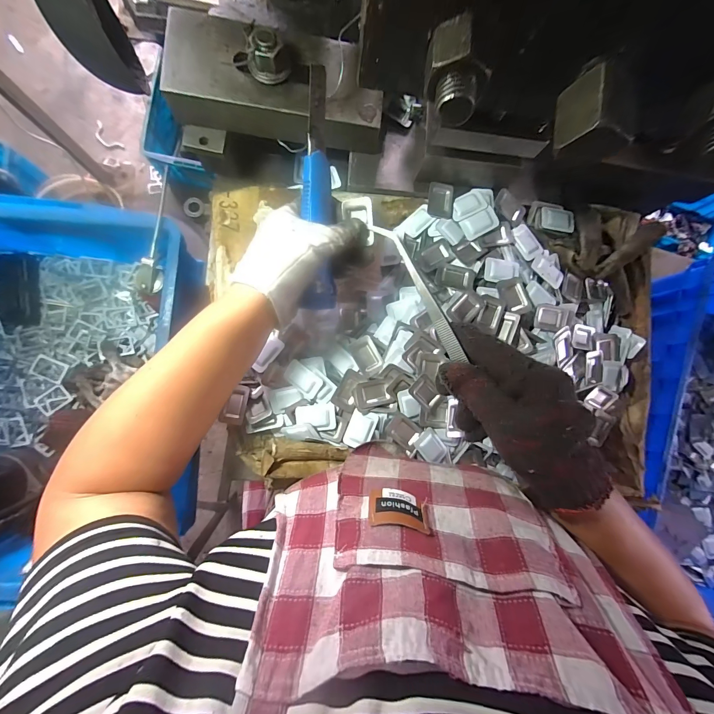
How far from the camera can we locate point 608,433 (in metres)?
0.381

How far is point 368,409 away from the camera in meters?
0.333

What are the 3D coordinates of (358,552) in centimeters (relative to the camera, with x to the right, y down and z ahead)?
(0.1, 12.6, 20.8)

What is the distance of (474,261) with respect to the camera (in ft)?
1.152

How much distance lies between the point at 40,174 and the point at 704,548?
195.2 cm

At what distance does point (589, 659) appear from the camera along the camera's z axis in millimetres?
167

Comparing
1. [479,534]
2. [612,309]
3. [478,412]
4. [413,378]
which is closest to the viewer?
[479,534]

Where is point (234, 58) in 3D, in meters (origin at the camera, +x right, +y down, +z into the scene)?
(-0.113, -0.275, 0.299)

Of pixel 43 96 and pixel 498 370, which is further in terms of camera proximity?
pixel 43 96

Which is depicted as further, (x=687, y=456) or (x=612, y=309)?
(x=687, y=456)

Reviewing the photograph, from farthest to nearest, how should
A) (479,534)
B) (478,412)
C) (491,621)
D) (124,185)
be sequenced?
(124,185) > (478,412) > (479,534) > (491,621)

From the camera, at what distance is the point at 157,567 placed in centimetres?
21.7

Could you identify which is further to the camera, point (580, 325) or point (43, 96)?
point (43, 96)

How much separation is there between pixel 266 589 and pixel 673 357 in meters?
0.608

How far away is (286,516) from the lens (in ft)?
0.808

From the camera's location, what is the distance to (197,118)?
323 millimetres

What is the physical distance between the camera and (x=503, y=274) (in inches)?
13.87

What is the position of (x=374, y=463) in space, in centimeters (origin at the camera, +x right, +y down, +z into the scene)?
(1.5, 9.4, 28.7)

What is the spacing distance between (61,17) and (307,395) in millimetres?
504

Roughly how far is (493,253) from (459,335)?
0.138 metres

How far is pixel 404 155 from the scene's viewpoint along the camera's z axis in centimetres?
35.9

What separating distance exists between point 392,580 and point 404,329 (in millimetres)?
220

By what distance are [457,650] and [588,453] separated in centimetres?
15.8
